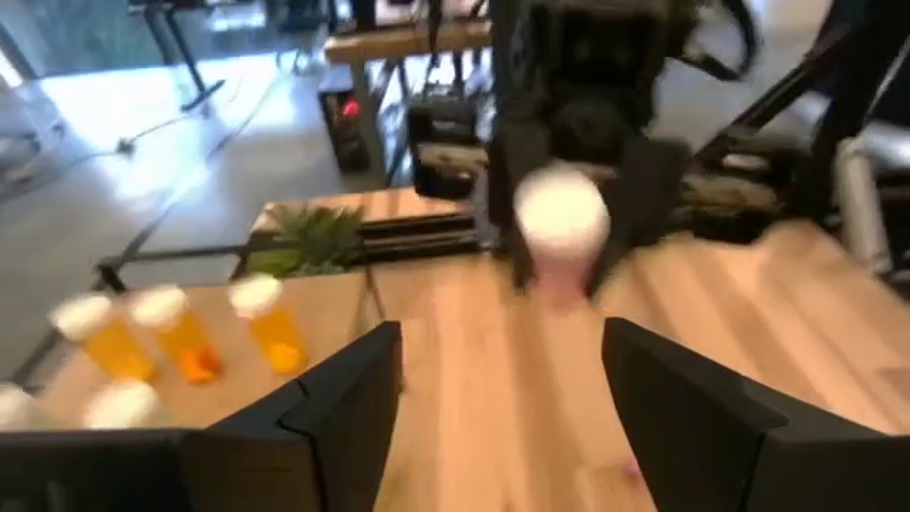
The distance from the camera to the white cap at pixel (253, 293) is 24.7 cm.
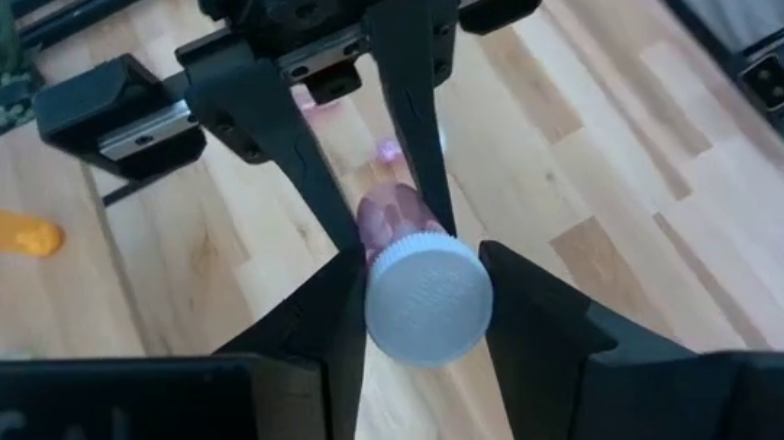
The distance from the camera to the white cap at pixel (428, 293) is 8.9 cm.
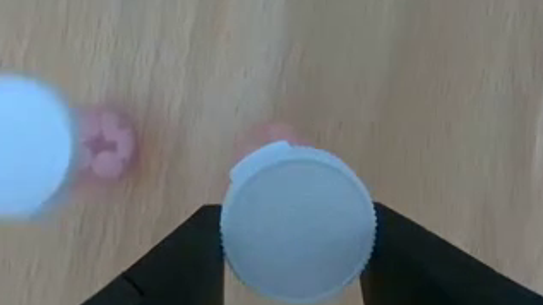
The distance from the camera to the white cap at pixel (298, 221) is 9.1 cm.
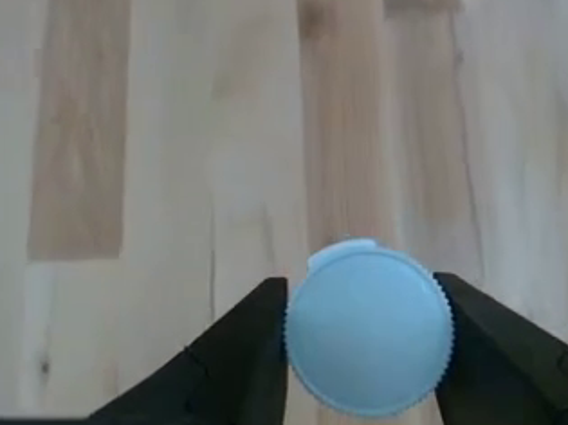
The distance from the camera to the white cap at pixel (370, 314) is 9.0 cm.
